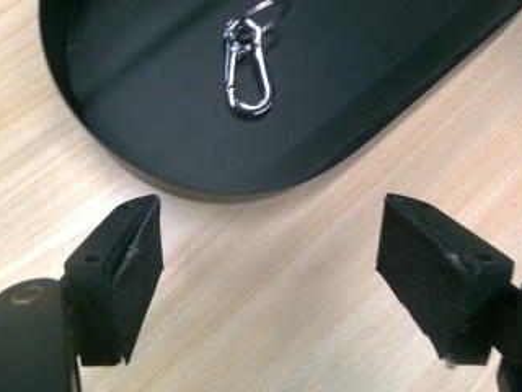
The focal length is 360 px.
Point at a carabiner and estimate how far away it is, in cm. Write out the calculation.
Pixel: (245, 31)
Edges: (225, 67), (265, 66)
Apparent size = sqrt((265 - 225)^2 + (67 - 66)^2) = 40 px
Physical size: about 2.0 cm
Depth = focal length * physical size / apparent size = 360 * 2.0 / 40 = 18.0 cm
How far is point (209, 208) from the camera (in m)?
0.166
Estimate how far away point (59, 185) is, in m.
0.158
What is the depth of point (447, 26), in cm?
20.0
